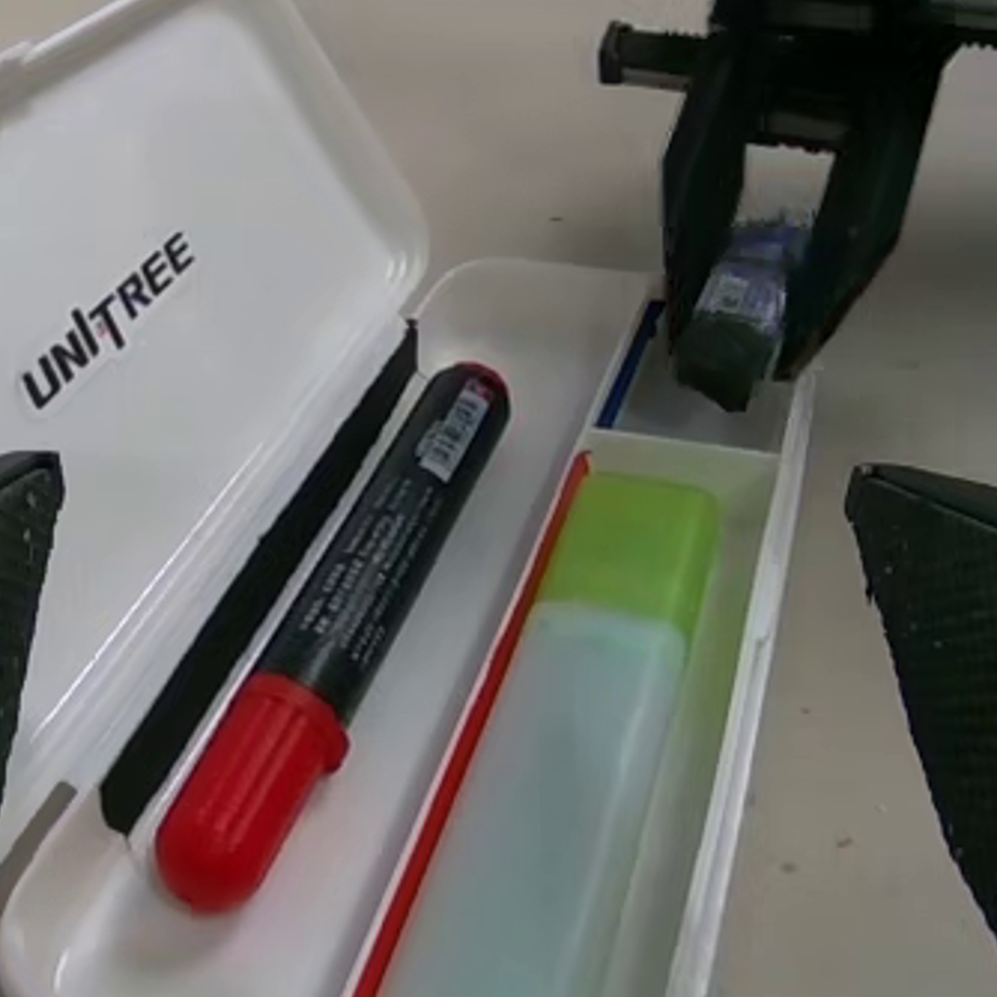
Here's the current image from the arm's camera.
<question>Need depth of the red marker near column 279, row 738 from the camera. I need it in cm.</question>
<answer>It's 19.0 centimeters away.</answer>
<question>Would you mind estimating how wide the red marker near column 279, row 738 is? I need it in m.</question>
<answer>I'd estimate 0.018 meters.</answer>
